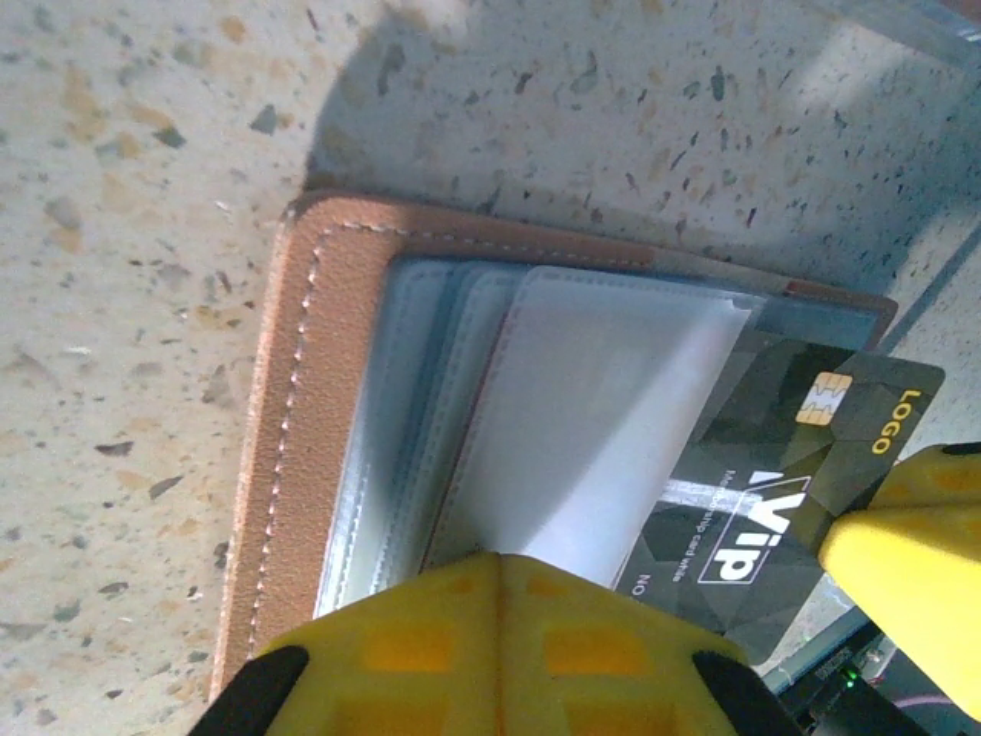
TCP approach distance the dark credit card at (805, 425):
0.031 m
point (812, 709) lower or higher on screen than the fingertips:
lower
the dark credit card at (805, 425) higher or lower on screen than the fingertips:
higher
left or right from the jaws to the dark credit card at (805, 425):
right
